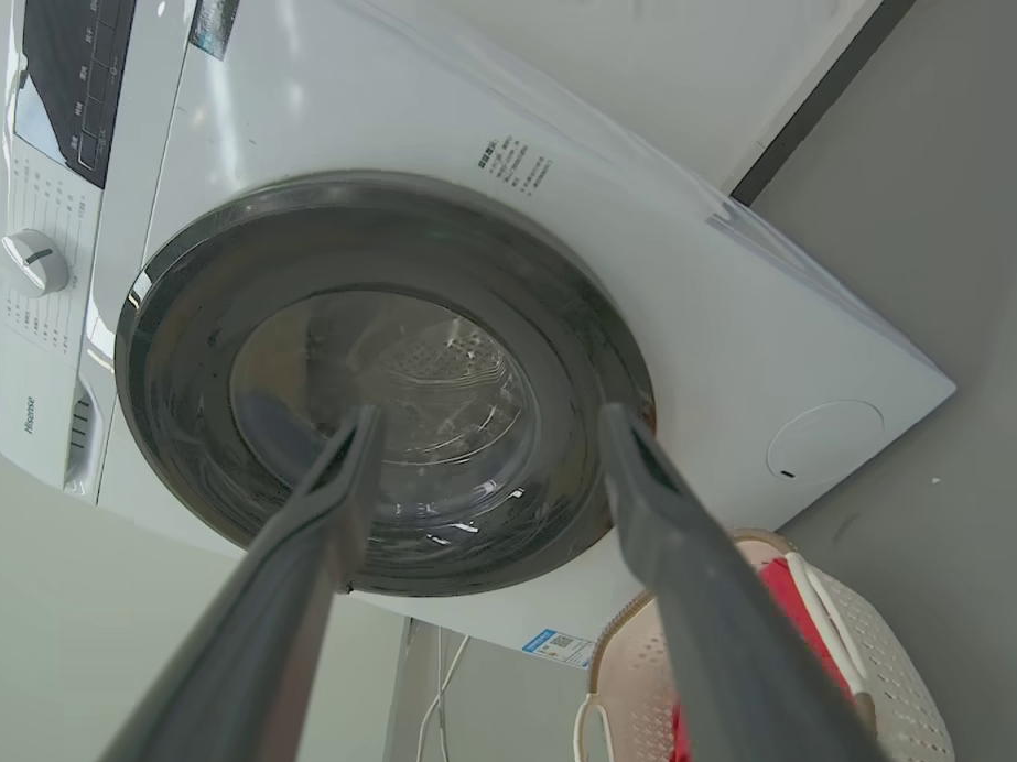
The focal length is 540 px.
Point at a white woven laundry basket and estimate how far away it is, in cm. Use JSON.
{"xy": [631, 695], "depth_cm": 61.5}
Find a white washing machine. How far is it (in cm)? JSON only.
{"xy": [333, 216], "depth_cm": 37.4}
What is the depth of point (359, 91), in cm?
36.5
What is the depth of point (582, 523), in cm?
54.9
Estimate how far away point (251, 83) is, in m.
0.364
